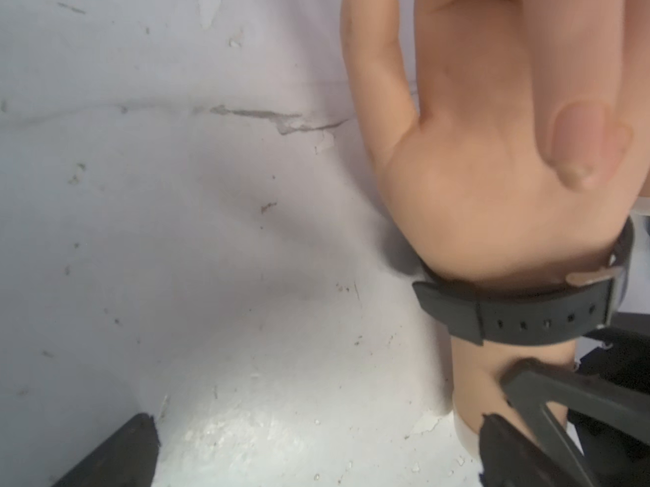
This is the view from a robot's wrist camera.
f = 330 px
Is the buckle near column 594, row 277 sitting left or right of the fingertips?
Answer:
right
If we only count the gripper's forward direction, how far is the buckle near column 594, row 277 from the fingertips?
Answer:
About 2.9 cm.
